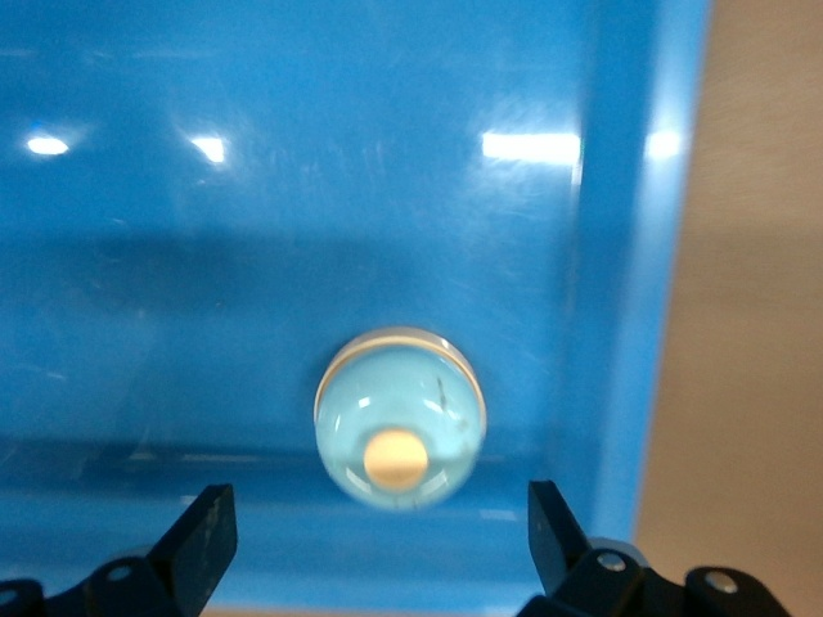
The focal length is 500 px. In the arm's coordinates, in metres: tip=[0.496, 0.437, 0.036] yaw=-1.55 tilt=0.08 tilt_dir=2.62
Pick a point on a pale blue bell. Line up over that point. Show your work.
Pale blue bell: pixel (400, 417)
Going straight down, the gripper lands at: (381, 491)
Error right in the image: about 0.007 m
Error up in the image: about 0.026 m
Image right, in the arm's axes = (cos(yaw), sin(yaw)) = (cos(-1.55), sin(-1.55)) = (0.021, -1.000)
Image up, in the arm's axes = (-sin(yaw), cos(yaw)) = (1.000, 0.021)
Move = error right * image right + error up * image up = 0.007 * (0.021, -1.000) + 0.026 * (1.000, 0.021) = (0.026, -0.006) m
Target = tip + move = (0.496, 0.437) + (0.026, -0.006) = (0.522, 0.431) m
Length of the move = sqrt(0.026^2 + (-0.006)^2) = 0.027 m
Already lined up (within 0.02 m)? 0.027 >= 0.02, so no
